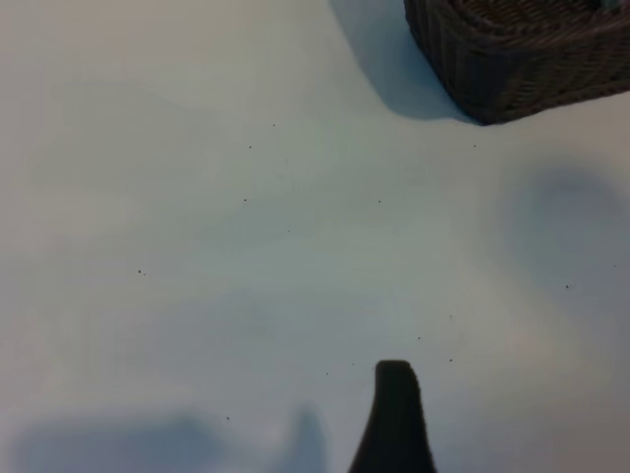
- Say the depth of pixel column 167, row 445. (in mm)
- 295 millimeters
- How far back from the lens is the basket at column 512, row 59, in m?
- 0.339 meters
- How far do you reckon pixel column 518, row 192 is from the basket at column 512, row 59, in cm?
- 9.7 centimeters
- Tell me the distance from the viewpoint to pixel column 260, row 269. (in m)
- 0.350 meters
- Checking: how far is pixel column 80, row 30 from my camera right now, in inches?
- 18.5 inches
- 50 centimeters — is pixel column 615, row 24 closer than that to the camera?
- yes
